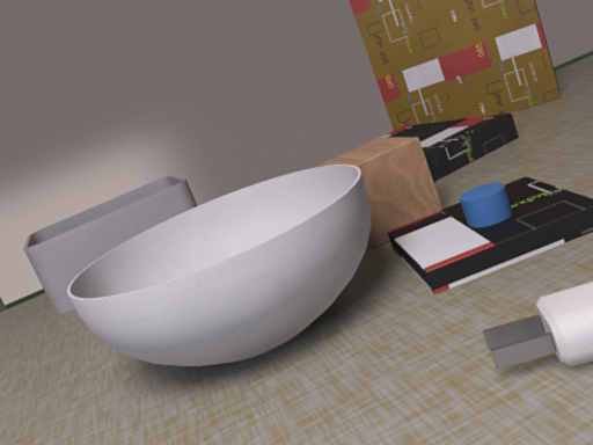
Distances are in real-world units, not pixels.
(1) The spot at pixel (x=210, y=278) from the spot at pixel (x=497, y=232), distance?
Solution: 130mm
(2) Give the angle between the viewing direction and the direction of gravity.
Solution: 77°
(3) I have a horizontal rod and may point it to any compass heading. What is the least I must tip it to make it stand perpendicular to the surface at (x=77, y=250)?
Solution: 0°
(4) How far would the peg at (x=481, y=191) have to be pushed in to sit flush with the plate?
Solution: 13mm
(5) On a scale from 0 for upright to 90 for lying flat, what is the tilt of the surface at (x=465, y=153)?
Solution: 0°
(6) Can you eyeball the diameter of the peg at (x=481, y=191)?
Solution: 21mm
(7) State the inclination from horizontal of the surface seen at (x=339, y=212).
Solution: 88°
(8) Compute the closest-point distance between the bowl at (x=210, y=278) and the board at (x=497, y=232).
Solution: 20mm
